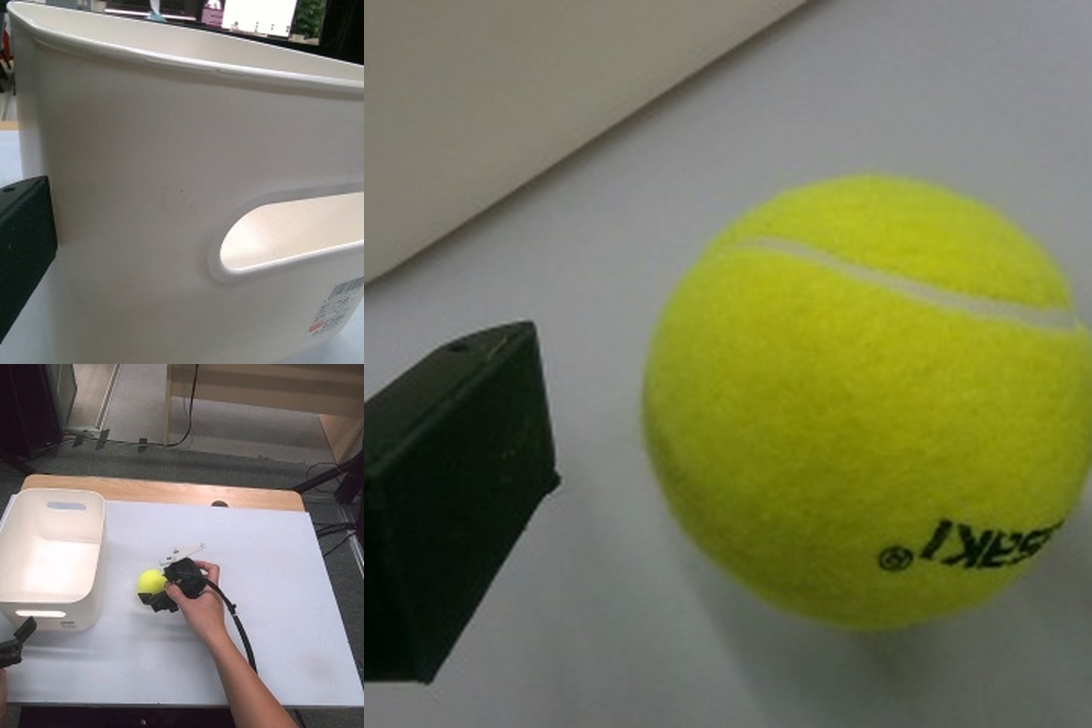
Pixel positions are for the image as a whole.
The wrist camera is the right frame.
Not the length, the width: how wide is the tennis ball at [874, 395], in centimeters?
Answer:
It measures about 5.8 cm.
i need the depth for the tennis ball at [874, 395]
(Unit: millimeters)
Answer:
Roughly 73 mm.
